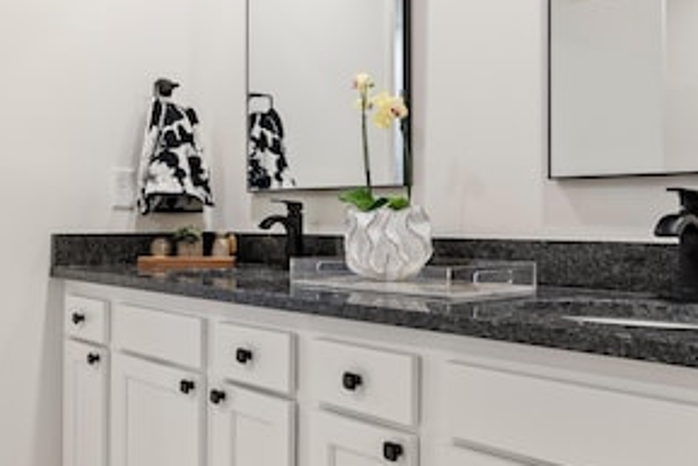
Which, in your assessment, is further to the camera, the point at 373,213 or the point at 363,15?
the point at 363,15

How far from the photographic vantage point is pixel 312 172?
7.62 ft

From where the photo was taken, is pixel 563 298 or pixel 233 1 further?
pixel 233 1

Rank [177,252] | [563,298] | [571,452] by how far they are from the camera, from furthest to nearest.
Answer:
[177,252] → [563,298] → [571,452]

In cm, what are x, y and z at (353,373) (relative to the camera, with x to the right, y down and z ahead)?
(0, 25, 135)

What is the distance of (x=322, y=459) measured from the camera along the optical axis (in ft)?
4.60

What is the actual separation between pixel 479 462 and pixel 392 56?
1242mm

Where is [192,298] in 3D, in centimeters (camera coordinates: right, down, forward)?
(-36, 15, 171)

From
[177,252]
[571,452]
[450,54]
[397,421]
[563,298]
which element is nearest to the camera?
[571,452]

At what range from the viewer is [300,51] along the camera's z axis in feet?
7.75

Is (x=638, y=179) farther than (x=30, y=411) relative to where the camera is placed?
No

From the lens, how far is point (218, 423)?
64.0 inches

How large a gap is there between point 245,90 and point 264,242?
512mm

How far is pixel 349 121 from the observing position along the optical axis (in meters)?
2.23

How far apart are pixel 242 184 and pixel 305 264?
0.84 m

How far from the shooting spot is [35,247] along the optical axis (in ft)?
7.29

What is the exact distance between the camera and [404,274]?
172 cm

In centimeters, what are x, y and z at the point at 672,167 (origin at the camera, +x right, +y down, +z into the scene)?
(64, -13, 162)

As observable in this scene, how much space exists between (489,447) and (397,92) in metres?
1.16

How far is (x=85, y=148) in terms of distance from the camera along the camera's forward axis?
2344 mm

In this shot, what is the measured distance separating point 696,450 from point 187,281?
3.82 ft

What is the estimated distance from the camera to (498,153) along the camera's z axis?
1883 mm

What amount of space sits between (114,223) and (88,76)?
467mm
